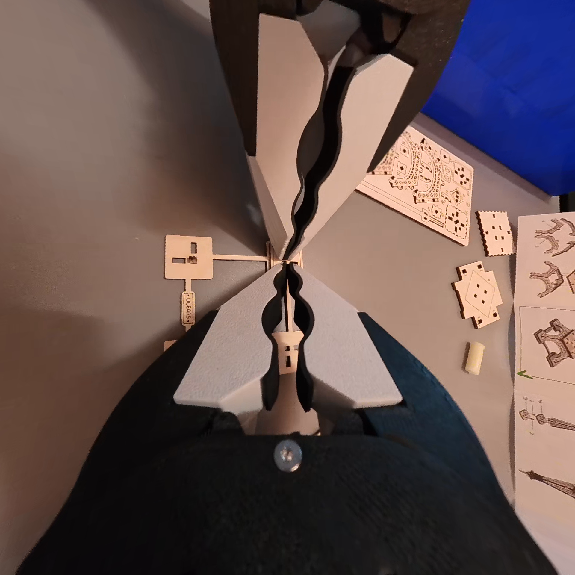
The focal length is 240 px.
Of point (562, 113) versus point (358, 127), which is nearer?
point (358, 127)

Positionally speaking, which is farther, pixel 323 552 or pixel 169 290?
pixel 169 290

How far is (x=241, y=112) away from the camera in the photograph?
0.091 m

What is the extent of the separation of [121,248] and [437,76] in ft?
0.550

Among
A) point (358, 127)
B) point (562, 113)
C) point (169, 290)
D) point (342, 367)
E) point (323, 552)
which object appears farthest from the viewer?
point (562, 113)

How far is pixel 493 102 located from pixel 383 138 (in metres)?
0.195

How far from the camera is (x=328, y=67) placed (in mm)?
125

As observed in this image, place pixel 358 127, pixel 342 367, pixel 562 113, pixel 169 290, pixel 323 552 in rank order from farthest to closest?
1. pixel 562 113
2. pixel 169 290
3. pixel 358 127
4. pixel 342 367
5. pixel 323 552

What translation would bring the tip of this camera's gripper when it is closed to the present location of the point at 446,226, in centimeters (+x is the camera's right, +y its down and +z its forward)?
(14.6, -4.1, 6.9)

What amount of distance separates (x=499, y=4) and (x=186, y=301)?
0.269 m

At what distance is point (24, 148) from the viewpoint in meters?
0.122

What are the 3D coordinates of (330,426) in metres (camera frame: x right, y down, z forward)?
(0.013, 0.043, 0.074)

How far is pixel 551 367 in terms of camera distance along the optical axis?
21.1 cm

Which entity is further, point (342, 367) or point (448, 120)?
point (448, 120)

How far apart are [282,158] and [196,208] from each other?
0.069 m

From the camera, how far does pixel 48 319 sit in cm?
11.5

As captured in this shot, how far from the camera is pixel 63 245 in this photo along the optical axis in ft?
0.400

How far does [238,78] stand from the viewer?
0.084 meters

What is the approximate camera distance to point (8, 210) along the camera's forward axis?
116 mm

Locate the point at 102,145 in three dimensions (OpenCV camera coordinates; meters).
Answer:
(-0.103, -0.079, 0.135)

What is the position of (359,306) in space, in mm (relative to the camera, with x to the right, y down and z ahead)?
(54, 14, 178)

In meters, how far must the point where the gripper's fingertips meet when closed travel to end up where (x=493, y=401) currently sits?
0.222

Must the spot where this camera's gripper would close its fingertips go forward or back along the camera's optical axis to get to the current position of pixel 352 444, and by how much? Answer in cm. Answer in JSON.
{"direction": "back", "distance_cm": 10.1}

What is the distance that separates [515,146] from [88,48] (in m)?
0.366

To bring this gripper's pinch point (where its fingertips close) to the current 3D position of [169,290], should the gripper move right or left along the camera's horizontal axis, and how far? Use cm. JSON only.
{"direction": "left", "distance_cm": 6.7}

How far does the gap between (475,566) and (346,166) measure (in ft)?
0.417

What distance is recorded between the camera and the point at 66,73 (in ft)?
0.438
